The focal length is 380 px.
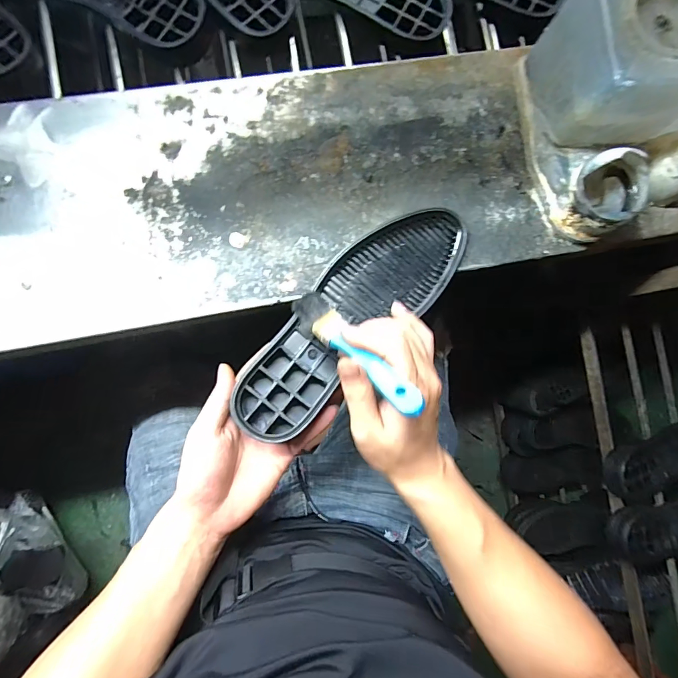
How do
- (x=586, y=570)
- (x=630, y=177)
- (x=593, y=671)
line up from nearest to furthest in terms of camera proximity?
(x=593, y=671), (x=630, y=177), (x=586, y=570)

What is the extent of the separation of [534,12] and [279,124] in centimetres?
35.1

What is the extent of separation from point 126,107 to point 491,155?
374 mm

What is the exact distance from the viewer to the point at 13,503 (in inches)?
32.27

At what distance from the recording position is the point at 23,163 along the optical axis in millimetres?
364

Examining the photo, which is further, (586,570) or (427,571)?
(586,570)

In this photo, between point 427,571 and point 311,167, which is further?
point 427,571

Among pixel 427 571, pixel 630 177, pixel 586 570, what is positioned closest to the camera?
pixel 630 177

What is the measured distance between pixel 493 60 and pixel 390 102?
0.431ft

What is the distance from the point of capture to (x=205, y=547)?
0.331 meters

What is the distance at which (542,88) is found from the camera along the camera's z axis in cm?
38.1

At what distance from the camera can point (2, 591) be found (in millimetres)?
828

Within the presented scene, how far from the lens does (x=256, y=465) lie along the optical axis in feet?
1.166

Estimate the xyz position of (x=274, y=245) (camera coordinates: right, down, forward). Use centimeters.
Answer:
(-6.4, -9.2, 37.7)

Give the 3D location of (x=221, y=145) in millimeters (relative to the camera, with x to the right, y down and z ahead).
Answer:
(-117, -193, 380)

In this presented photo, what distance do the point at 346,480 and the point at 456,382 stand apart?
2.409 feet

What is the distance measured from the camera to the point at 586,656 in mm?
301

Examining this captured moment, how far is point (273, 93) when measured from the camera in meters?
0.388

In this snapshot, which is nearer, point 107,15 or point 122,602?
point 122,602

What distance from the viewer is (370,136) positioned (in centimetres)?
39.3

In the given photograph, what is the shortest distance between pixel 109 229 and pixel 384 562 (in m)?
0.432

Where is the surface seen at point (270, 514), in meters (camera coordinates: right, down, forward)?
(-0.077, 0.196, 0.426)

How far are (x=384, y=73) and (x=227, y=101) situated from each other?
0.549 ft
